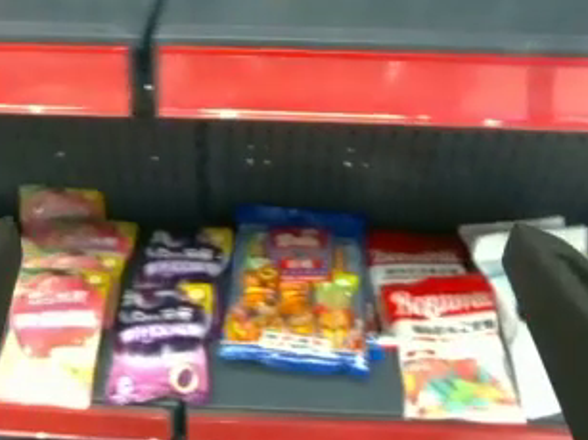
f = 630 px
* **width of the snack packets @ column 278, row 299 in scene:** 6in
